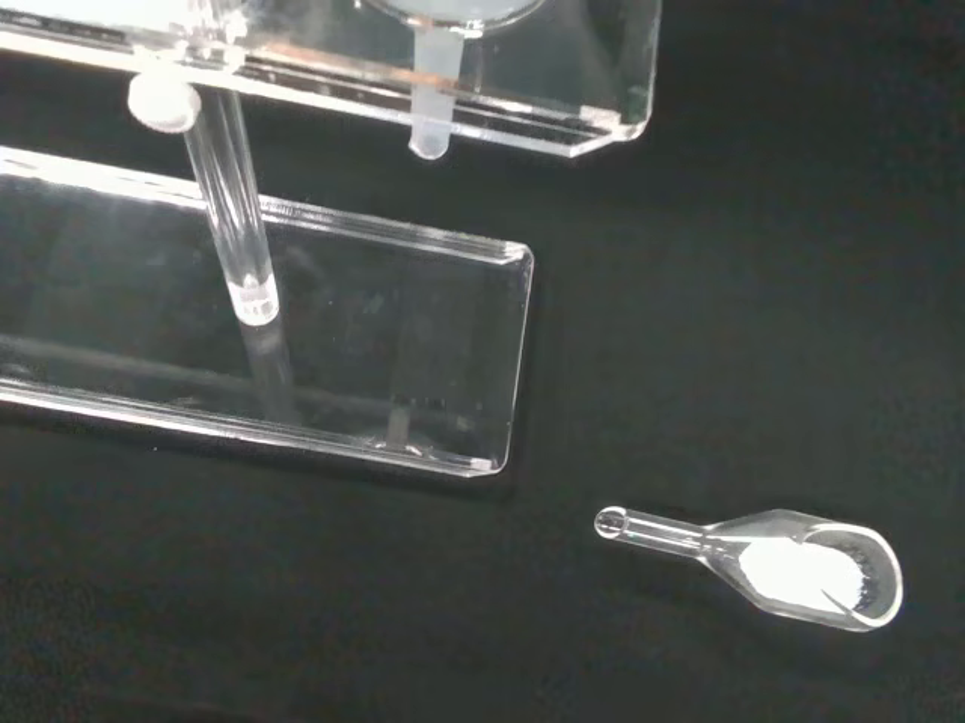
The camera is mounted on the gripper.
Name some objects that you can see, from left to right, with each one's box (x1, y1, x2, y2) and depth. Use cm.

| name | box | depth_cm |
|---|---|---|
| clear acrylic rack | [0, 0, 660, 477] | 34.3 |
| glass test tube | [128, 72, 280, 327] | 23.7 |
| glass weighing funnel | [594, 506, 903, 633] | 32.7 |

